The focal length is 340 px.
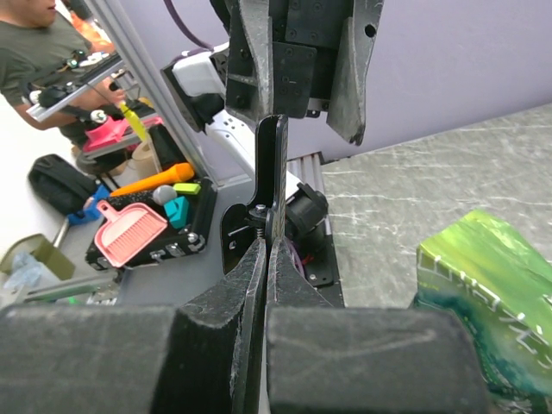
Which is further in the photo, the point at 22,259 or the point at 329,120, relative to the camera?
the point at 22,259

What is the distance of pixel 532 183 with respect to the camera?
633 millimetres

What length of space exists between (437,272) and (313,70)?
270 mm

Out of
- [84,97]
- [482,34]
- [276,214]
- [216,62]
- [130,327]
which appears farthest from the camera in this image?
[84,97]

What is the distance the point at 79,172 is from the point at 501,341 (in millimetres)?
2881

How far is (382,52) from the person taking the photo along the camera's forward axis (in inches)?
27.98

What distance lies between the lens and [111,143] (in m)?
1.283

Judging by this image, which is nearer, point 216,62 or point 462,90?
point 216,62

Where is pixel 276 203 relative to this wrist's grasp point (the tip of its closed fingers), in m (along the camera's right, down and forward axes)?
(0.003, -0.019, -0.001)

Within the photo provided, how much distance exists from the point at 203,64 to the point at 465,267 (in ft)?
1.319

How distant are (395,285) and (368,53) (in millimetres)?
461

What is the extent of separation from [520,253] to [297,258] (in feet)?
1.196

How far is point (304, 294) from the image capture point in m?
0.086

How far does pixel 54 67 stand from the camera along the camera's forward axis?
3.395 ft

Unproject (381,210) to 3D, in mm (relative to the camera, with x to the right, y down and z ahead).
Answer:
(206, 10, 703)

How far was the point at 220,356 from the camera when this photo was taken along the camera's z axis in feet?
0.164

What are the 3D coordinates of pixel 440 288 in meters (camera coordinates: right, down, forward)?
(0.184, 0.097, 0.392)

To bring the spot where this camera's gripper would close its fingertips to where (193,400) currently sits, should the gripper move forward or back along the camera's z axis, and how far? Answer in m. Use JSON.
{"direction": "back", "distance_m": 0.104}

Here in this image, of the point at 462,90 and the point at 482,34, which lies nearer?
the point at 482,34

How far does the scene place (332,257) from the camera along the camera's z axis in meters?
0.650

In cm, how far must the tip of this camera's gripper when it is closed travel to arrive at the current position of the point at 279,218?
1.4

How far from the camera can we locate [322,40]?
23.2 cm

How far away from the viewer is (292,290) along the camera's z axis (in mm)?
89

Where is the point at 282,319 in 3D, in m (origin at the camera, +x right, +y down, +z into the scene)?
(0.000, 0.012, 0.035)

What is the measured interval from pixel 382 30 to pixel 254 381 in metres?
0.746

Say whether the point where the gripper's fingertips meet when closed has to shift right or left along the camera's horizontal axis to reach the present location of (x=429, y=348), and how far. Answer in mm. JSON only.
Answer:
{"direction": "right", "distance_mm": 19}

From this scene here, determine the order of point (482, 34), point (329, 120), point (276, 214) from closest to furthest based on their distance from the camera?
point (276, 214), point (329, 120), point (482, 34)
